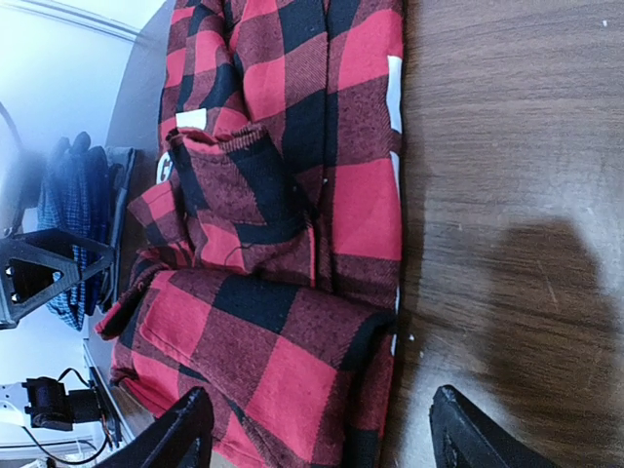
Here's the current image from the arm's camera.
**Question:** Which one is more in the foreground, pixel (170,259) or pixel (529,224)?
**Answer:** Should be pixel (529,224).

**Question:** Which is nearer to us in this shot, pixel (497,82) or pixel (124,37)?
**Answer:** It looks like pixel (497,82) is nearer.

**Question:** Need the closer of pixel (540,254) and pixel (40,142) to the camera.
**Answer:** Pixel (540,254) is nearer.

